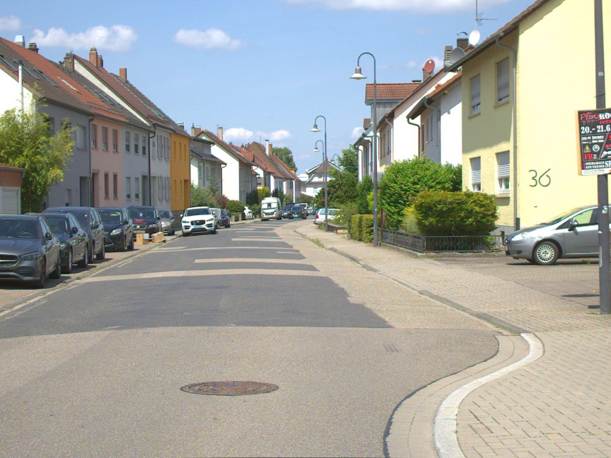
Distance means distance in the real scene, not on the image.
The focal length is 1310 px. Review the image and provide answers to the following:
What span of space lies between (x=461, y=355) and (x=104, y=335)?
4.61 meters

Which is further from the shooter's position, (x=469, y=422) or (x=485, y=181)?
(x=485, y=181)

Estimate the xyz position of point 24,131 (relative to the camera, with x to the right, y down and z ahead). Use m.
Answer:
(-12.16, -4.19, 56.45)

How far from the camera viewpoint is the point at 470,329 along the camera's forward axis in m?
16.5

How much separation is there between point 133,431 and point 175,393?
1.91 metres

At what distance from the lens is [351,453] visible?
832 cm

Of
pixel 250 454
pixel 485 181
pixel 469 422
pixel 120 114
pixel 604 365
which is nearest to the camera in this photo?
pixel 250 454

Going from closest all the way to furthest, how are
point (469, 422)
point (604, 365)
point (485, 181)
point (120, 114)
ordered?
point (469, 422) < point (604, 365) < point (485, 181) < point (120, 114)

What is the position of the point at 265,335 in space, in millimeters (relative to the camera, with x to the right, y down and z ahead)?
(-462, 1229, 15156)

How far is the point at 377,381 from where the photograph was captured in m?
11.6

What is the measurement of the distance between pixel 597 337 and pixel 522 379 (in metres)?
3.54

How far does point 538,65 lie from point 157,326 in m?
23.6

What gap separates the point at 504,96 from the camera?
1653 inches

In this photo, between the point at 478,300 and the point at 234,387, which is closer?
the point at 234,387

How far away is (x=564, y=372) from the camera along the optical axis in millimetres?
12100

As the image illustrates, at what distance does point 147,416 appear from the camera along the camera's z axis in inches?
385

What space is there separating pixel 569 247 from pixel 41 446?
973 inches

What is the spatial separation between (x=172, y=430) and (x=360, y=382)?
8.88ft

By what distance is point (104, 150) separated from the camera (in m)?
70.0

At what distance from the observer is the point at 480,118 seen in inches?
1829

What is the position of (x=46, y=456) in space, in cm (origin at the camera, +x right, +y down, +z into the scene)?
(-164, 143, 825)

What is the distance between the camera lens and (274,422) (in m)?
9.45

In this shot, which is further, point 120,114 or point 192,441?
point 120,114
